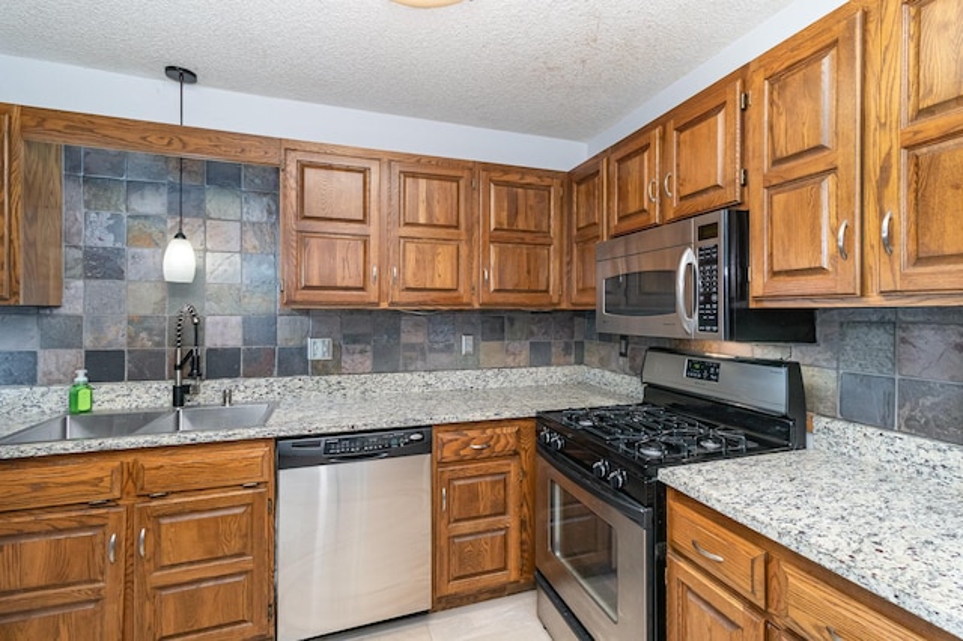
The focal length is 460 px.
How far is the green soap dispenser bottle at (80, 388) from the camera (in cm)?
209.4
